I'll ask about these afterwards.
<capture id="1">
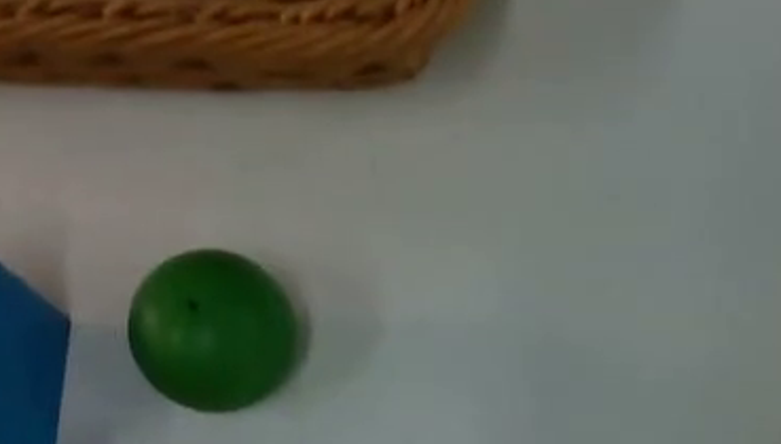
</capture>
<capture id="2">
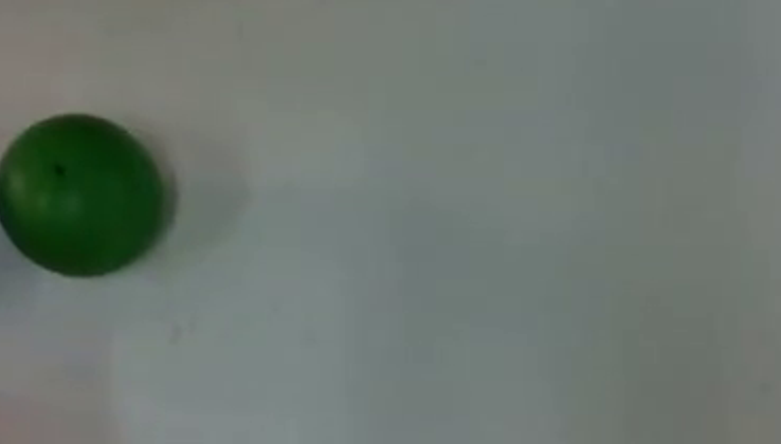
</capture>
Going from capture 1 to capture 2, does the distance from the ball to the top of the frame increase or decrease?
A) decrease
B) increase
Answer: A
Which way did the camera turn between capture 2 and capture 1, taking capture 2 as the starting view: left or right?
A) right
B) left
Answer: B
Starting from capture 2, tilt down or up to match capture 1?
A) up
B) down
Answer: A
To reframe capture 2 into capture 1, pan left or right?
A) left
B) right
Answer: A
